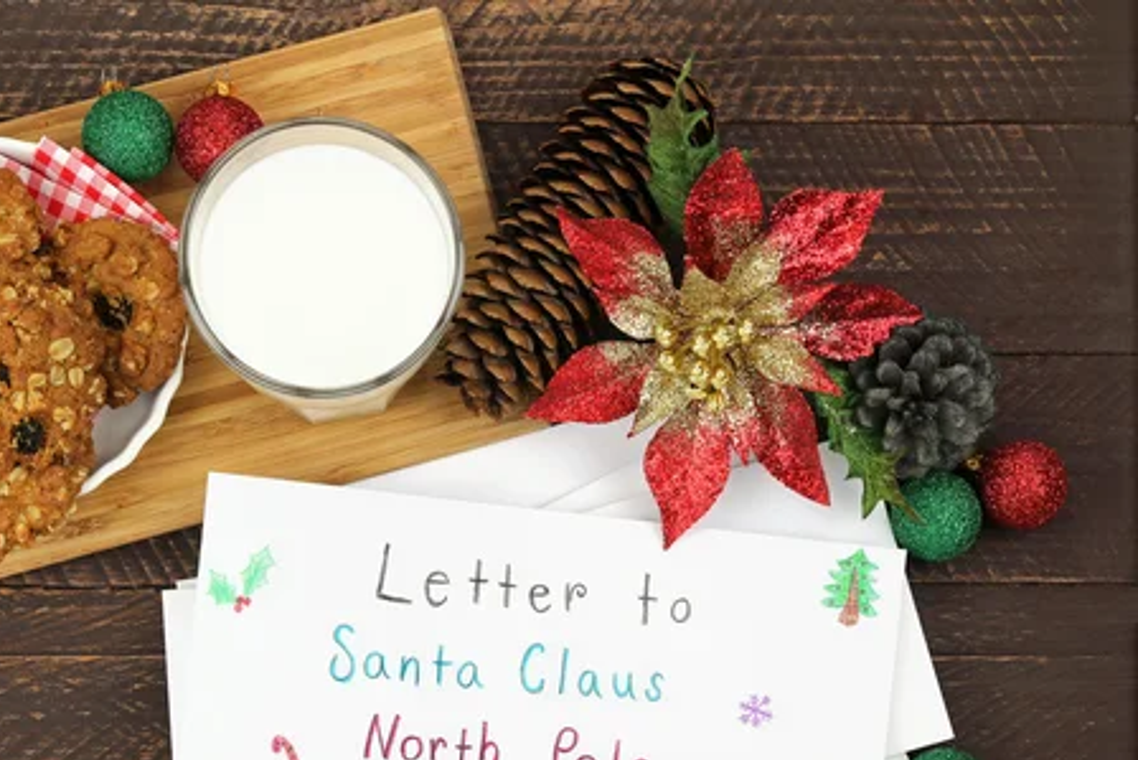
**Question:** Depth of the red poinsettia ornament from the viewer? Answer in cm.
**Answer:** 72.1 cm

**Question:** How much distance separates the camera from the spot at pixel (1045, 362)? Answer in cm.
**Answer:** 79.4 cm

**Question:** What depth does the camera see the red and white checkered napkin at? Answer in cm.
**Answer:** 75.8 cm

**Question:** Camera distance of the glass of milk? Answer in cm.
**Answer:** 70.6 cm

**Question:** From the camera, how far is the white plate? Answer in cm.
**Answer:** 75.6 cm

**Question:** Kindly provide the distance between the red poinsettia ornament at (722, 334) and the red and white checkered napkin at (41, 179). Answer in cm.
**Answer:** 23.5 cm

